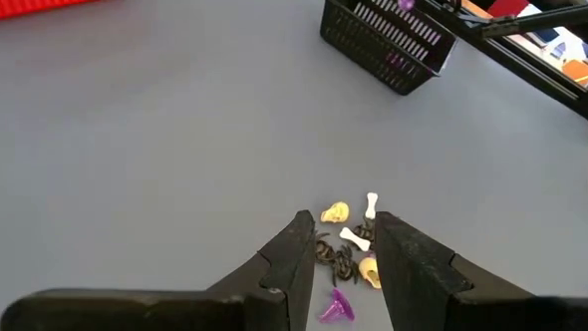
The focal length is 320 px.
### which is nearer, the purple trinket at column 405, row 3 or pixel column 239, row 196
Pixel column 239, row 196.

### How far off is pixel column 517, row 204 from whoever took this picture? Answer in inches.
About 13.6in.

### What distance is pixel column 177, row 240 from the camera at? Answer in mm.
About 212mm.

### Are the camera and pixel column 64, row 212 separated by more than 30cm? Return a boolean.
False

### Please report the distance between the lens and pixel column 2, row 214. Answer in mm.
About 189mm.

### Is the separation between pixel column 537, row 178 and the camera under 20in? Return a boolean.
True

